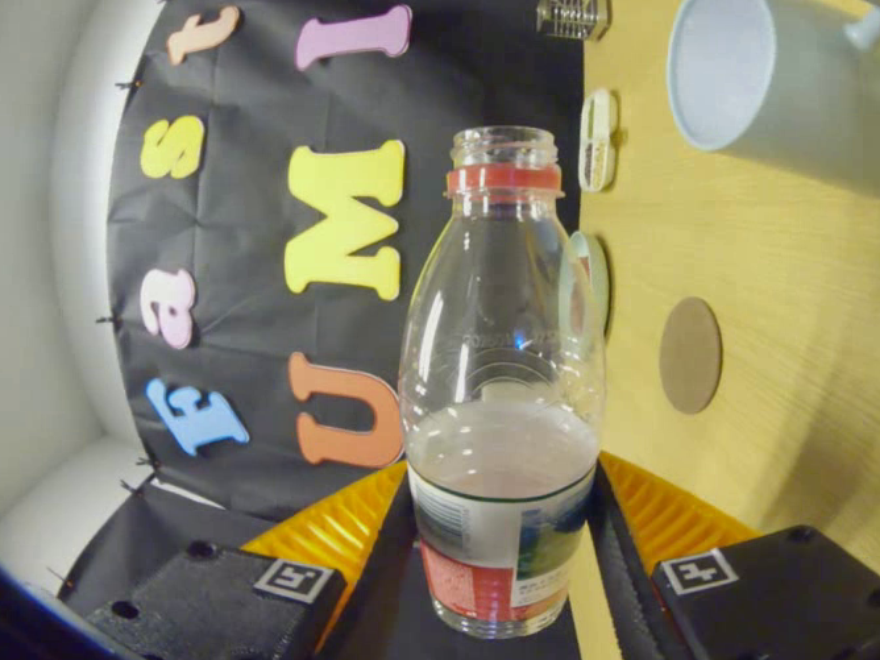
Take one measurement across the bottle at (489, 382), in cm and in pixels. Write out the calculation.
Physical size ≈ 5.3 cm
Edge pixels: (399, 382), (602, 382)
Apparent size = 602 - 399 = 203 px
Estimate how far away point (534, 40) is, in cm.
74.6
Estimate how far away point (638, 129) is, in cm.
44.4
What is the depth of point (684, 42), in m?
0.13
